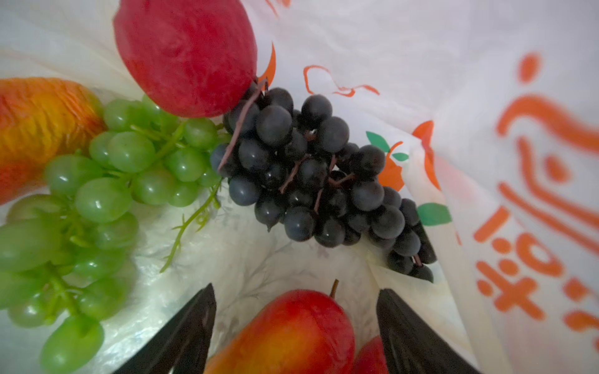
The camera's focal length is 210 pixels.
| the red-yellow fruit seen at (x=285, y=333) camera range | 9.7 cm |
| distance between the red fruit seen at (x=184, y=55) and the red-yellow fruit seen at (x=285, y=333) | 11.9 cm |
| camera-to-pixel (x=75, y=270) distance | 9.5 cm |
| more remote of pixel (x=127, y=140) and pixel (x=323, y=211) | pixel (x=323, y=211) |
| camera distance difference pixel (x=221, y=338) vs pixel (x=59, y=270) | 3.0 cm |
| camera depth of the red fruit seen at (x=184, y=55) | 8.1 cm |
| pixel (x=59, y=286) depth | 9.2 cm |
